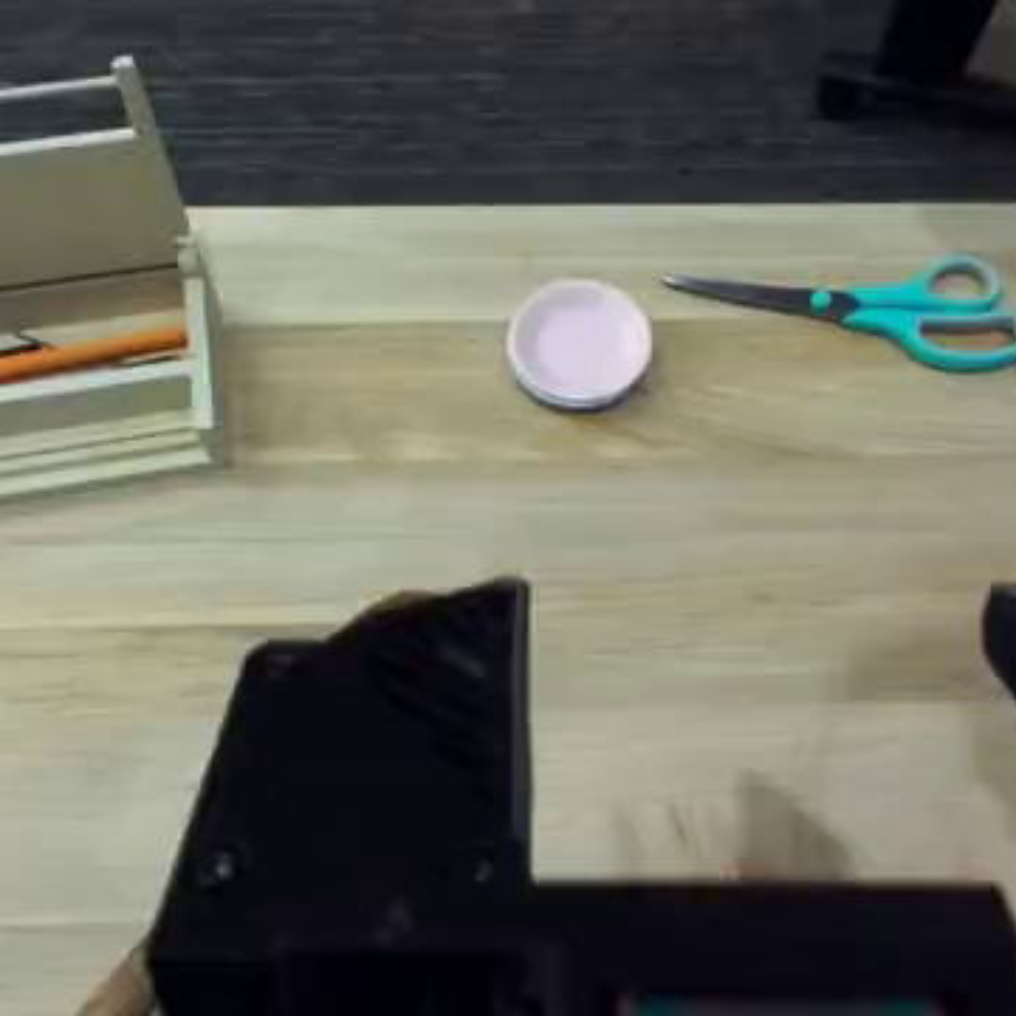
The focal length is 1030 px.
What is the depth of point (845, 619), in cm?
52.1
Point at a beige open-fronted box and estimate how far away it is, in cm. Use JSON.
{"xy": [15, 238], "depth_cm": 52.9}
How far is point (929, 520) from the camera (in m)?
0.546
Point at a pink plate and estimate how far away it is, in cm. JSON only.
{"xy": [579, 334], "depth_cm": 58.7}
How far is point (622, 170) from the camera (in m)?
1.820
